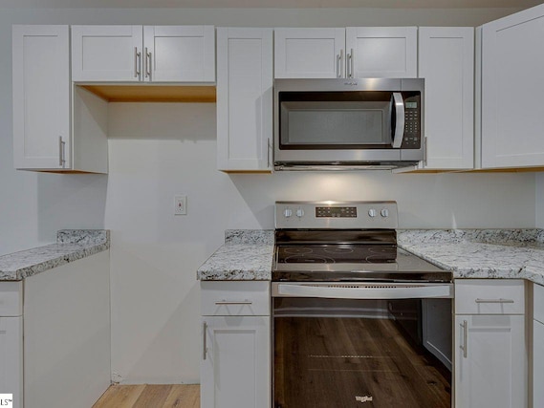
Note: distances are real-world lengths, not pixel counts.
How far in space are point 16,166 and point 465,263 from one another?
215cm

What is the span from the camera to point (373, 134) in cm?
173

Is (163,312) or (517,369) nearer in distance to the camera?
(517,369)

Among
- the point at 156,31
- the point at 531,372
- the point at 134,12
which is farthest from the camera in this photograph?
the point at 134,12

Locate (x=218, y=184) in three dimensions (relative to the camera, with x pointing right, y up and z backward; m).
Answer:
(-0.32, 0.12, -2.18)

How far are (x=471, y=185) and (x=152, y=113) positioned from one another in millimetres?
1967

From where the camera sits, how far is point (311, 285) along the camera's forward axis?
56.3 inches

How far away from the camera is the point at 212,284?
4.75 feet

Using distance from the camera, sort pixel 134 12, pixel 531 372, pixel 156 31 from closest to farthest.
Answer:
1. pixel 531 372
2. pixel 156 31
3. pixel 134 12

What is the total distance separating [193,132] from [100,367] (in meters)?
1.47

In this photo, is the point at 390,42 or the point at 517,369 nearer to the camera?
the point at 517,369

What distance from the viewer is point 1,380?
142 centimetres

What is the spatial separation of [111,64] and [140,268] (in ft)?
3.80

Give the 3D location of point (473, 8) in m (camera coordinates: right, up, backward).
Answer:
(1.19, 1.15, -2.11)

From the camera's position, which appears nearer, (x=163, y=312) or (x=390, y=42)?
(x=390, y=42)

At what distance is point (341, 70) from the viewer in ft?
5.90

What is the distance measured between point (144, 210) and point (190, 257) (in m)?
0.40

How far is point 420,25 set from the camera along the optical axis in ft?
6.96

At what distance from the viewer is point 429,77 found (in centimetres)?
179

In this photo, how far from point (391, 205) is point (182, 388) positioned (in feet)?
5.40

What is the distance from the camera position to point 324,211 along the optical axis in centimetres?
208

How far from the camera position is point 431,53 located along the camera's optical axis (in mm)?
1792

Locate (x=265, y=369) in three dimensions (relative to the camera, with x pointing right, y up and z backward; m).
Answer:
(-0.03, -0.67, -1.44)
